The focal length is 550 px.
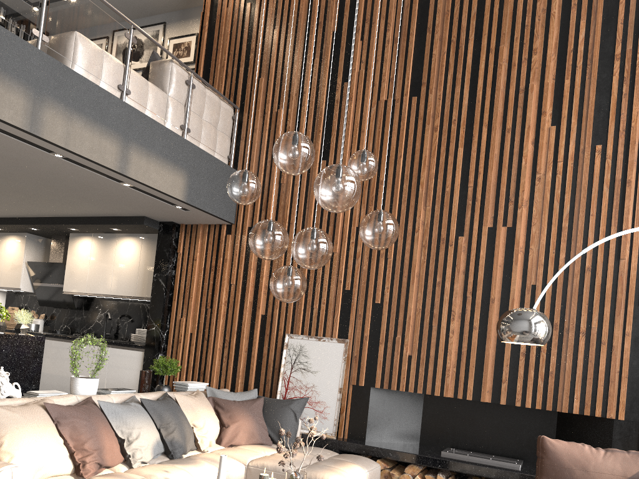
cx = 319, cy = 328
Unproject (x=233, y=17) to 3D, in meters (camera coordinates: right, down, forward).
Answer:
(-1.02, -3.69, 6.49)

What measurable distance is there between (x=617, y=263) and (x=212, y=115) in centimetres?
424

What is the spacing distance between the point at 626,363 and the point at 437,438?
6.21 ft

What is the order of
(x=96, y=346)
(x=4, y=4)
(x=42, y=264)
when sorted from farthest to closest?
1. (x=42, y=264)
2. (x=96, y=346)
3. (x=4, y=4)

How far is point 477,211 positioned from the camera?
510 cm

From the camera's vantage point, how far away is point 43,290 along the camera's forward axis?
25.8 feet

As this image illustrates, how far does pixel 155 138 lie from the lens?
4.99m

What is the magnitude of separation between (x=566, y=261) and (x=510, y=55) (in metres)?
2.03

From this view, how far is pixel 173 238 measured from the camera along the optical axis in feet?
21.3

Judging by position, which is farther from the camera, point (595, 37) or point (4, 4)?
point (595, 37)

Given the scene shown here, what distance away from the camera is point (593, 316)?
4638 millimetres

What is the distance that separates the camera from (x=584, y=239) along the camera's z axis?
473 centimetres

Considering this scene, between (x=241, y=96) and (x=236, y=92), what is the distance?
10 centimetres

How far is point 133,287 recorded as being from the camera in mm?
6897

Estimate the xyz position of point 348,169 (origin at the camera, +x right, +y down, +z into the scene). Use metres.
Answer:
(0.14, -0.77, 2.64)

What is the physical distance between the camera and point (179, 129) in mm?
5398

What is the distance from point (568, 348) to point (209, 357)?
3725mm

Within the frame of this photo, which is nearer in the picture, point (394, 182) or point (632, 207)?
point (632, 207)

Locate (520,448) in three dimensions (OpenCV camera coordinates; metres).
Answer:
(1.92, 1.15, 5.23)

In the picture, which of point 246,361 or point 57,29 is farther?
point 246,361

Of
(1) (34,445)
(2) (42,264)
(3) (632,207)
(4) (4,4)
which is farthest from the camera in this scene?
(2) (42,264)

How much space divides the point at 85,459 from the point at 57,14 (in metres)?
3.28

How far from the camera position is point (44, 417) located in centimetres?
338
